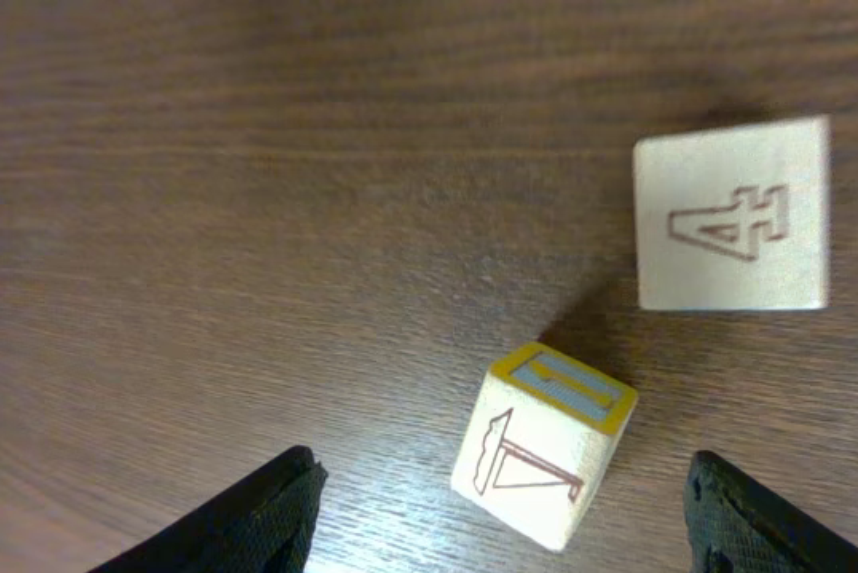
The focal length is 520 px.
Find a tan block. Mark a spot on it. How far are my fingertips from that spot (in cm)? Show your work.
Where the fingertips would meet: at (498, 476), depth: about 9.5 cm
Tan block: at (552, 412), depth: about 10.5 cm
Forward = object depth - fingertip depth = 10.5 - 9.5 = 1.0 cm
Right of the fingertips: about 1.1 cm
Down from the fingertips: about -0.9 cm
Total distance = sqrt(forward^2 + right^2 + down^2) = sqrt(1.0^2 + 1.1^2 + (-0.9)^2) = 1.7 cm
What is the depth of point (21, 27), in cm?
21.9
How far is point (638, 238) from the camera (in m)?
0.094
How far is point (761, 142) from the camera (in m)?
0.083
